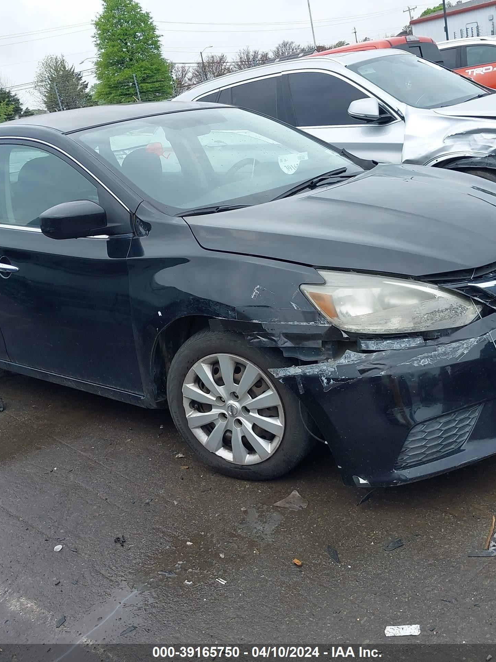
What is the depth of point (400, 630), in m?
2.555
